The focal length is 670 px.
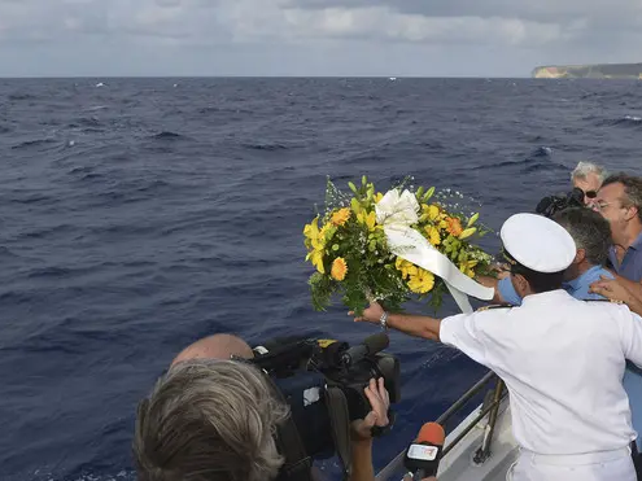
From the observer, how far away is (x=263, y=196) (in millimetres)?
18381

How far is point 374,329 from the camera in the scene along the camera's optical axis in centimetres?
961

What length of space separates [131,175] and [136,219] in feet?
22.9

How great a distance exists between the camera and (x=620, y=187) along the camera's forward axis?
368cm

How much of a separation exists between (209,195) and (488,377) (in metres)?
15.3

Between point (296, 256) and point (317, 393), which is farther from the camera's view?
point (296, 256)

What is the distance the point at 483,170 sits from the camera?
21.2m

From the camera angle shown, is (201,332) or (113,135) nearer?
(201,332)

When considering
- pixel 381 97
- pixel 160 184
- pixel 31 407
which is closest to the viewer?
pixel 31 407

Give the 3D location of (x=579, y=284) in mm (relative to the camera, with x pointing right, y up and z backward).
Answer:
(1153, -197, -3029)

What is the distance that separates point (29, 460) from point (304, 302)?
4.87 m

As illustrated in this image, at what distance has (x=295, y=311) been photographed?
996 centimetres

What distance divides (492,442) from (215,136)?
103ft

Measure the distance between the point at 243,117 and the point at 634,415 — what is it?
4664 centimetres

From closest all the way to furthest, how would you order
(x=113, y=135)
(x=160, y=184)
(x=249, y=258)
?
(x=249, y=258), (x=160, y=184), (x=113, y=135)

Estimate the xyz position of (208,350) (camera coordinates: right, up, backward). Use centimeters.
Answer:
(-38, -37, -222)

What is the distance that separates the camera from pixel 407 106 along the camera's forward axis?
58.5 meters

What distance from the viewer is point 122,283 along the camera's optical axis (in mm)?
11249

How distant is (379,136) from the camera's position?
3242 cm

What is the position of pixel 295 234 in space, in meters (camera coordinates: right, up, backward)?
(-0.56, 0.14, -14.43)

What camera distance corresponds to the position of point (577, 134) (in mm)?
32095

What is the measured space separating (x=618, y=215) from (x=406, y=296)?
4.17ft

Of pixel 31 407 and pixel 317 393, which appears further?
pixel 31 407
